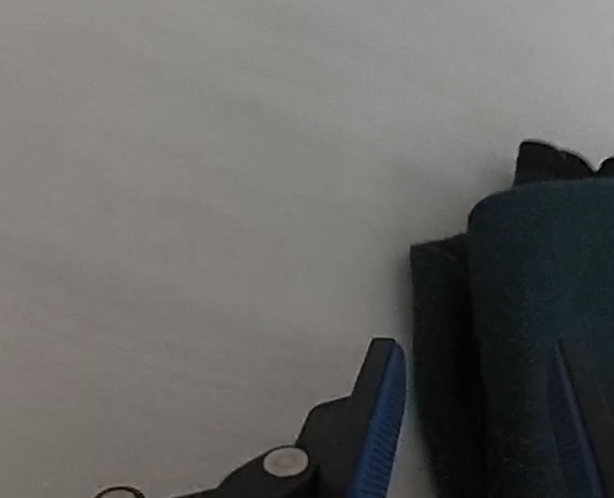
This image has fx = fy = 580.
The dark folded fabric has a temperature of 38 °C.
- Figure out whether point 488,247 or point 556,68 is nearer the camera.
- point 488,247
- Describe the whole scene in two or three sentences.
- A dark, blue-green piece of folded fabric lies at the right on a plain, pale surface. A black gripper finger with a ridged blue pad reaches in from the bottom, next to the fabric. The rest of the view is empty.
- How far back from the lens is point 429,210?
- 20.6cm
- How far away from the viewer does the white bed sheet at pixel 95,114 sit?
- 18.6cm
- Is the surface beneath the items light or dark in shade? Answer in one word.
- Light
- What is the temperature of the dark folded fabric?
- The dark folded fabric is at 38 °C.
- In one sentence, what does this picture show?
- It shows a black and blue gripper close to a dark folded cloth on a plain greyish-white surface.
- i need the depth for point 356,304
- 18.6cm
